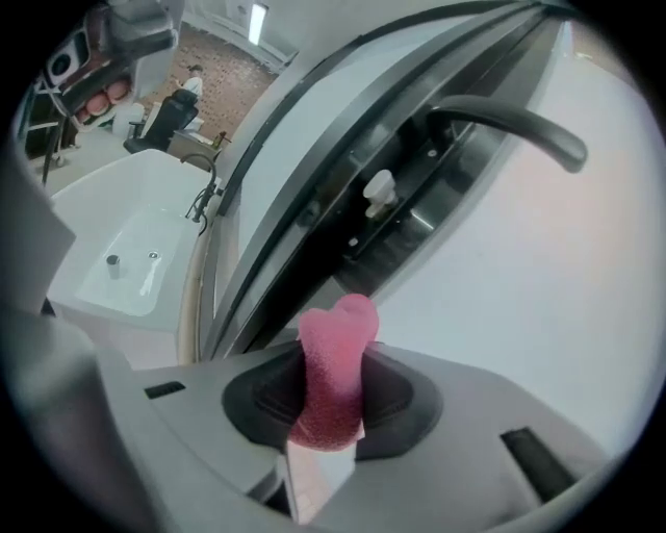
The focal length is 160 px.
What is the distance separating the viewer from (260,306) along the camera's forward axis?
187 mm

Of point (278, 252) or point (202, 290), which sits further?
point (202, 290)

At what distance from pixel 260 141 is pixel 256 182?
80.9 centimetres

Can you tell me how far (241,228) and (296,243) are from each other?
0.704m

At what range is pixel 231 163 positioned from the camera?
1797 mm

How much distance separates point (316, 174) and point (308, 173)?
0.045ft

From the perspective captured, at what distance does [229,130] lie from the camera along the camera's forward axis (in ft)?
7.110

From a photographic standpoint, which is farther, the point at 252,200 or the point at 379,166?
the point at 252,200

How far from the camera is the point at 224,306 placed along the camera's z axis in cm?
25.5

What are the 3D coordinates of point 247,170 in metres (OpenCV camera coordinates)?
(-0.849, -0.897, 1.308)

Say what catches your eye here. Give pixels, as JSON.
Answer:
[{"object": "handle", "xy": [510, 123]}, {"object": "glass", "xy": [520, 313]}]

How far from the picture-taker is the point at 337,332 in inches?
3.61

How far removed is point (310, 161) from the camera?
0.172 meters

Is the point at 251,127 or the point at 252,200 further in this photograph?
the point at 251,127

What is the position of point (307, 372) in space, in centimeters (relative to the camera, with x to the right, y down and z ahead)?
(-1.7, 7.2, 8.9)

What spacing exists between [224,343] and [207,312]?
678 mm

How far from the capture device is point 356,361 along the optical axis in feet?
0.289

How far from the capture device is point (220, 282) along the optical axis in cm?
83.4
